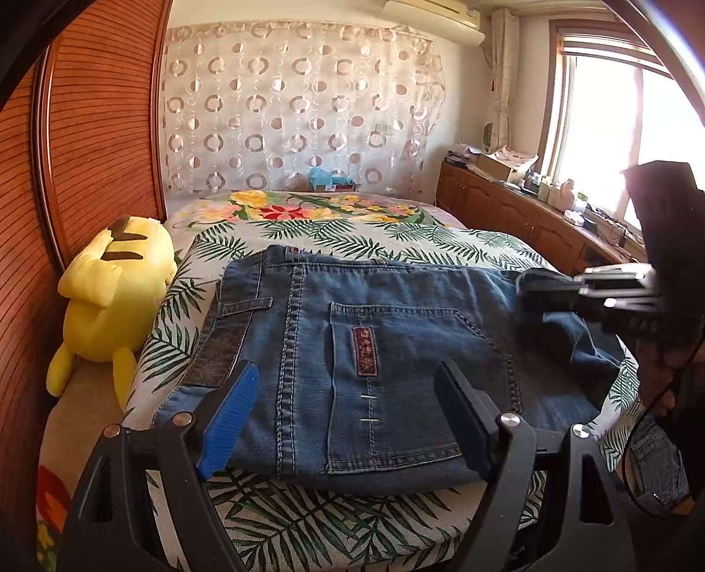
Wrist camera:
Q: Does the point at [353, 147] appear closer to the camera than the yellow plush located at [115, 291] in this picture?
1) Yes 2) No
A: 2
Q: What is the depth value of the pants located at [397, 343]?
1) 21.1 cm 2) 91.2 cm 3) 189.5 cm 4) 43.9 cm
A: 1
Q: The bed located at [309, 528] or the point at [295, 127], farther from camera?
1) the bed located at [309, 528] 2) the point at [295, 127]
A: 2
Q: As seen in the photo, which lies farther from the camera: the point at [543, 344] or the point at [324, 522]?
1) the point at [543, 344] 2) the point at [324, 522]
A: 1
Q: Estimate depth: the point at [392, 306].
1) 11.4 cm 2) 24.5 cm
A: 2
